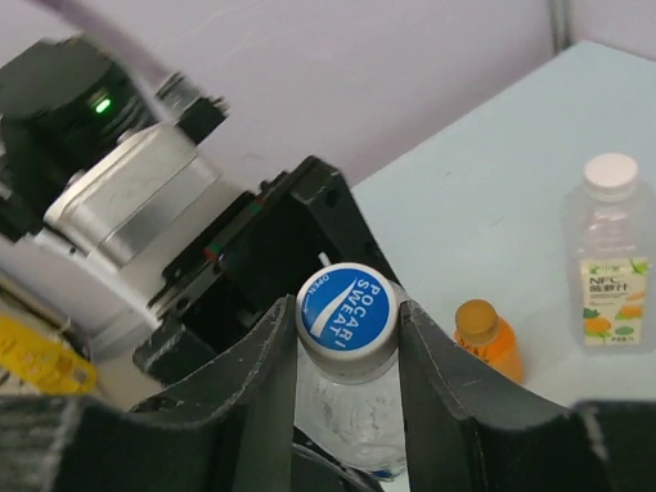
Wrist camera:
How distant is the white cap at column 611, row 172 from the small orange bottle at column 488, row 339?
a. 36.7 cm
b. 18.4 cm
b. 18.4 cm

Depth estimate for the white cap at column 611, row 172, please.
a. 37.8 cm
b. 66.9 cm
a. 37.8 cm

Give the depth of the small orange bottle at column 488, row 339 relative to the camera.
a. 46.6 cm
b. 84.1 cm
a. 46.6 cm

